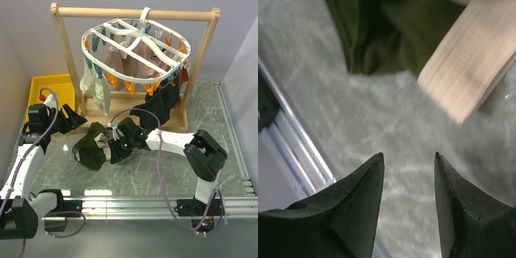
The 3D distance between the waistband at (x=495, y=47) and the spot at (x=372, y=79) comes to one hundred seven millimetres.
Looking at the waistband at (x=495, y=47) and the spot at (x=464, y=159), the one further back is the spot at (x=464, y=159).
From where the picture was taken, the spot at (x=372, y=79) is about two hundred ten millimetres away.
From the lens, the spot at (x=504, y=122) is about one hundred fifty-one millimetres away.
